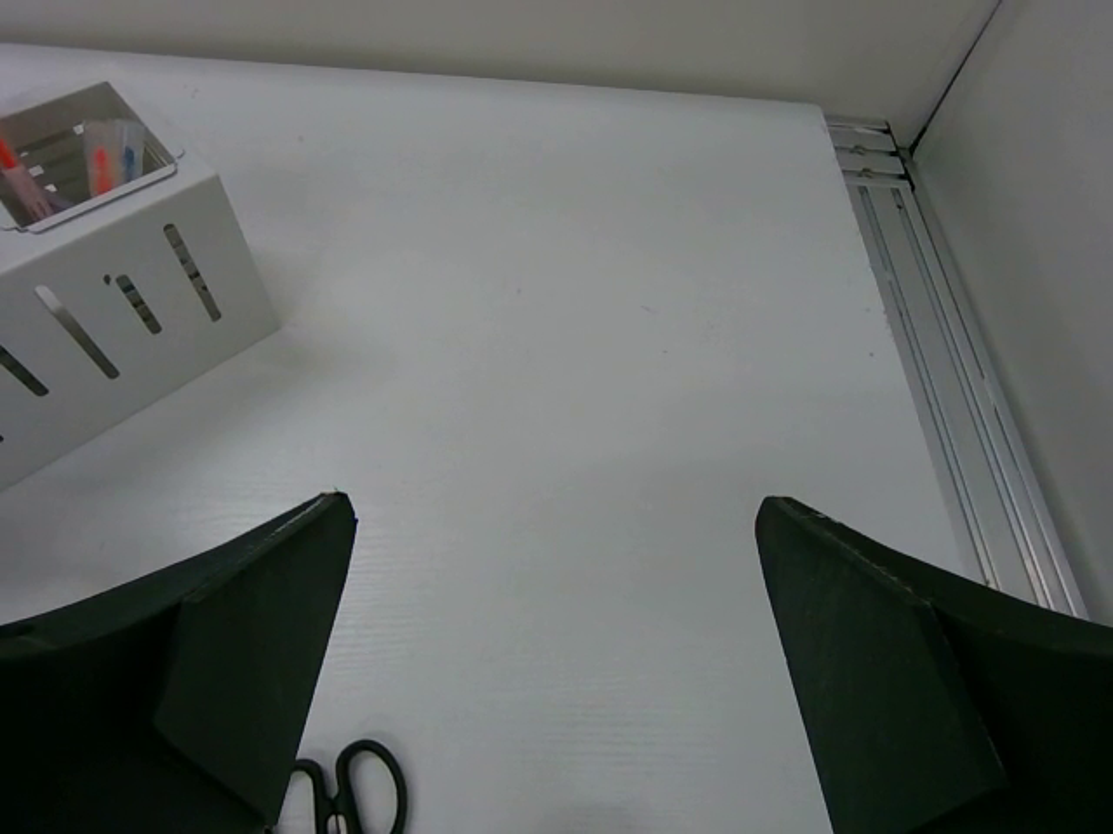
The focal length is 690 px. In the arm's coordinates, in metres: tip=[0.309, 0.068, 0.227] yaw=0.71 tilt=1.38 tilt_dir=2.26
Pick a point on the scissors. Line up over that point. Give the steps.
Scissors: at (338, 808)
Where the gripper would land: (513, 679)
Gap right in the image: about -0.079 m
Gap up in the image: about -0.059 m
Image right, in the arm's axes = (cos(yaw), sin(yaw)) = (cos(0.71), sin(0.71)) = (0.758, 0.652)
Image up, in the arm's axes = (-sin(yaw), cos(yaw)) = (-0.652, 0.758)
Move = gap right * image right + gap up * image up = -0.079 * (0.758, 0.652) + (-0.059) * (-0.652, 0.758) = (-0.021, -0.096) m
New position = tip + move = (0.309, 0.068) + (-0.021, -0.096) = (0.288, -0.028) m
Distance to move = sqrt((-0.021)^2 + (-0.096)^2) = 0.098 m
Already lined up (within 0.02 m)? 0.098 >= 0.02, so no
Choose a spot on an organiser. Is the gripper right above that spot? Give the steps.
Organiser: at (133, 291)
Where the gripper would land: (513, 679)
Gap right in the image: about -0.200 m
Gap up in the image: about 0.165 m
Image right, in the arm's axes = (cos(yaw), sin(yaw)) = (cos(0.71), sin(0.71)) = (0.758, 0.652)
Image up, in the arm's axes = (-sin(yaw), cos(yaw)) = (-0.652, 0.758)
Move = gap right * image right + gap up * image up = -0.200 * (0.758, 0.652) + 0.165 * (-0.652, 0.758) = (-0.259, -0.005) m
New position = tip + move = (0.309, 0.068) + (-0.259, -0.005) = (0.050, 0.063) m
Distance to move = sqrt((-0.259)^2 + (-0.005)^2) = 0.259 m
Lined up (within 0.02 m)? 0.259 >= 0.02, so no
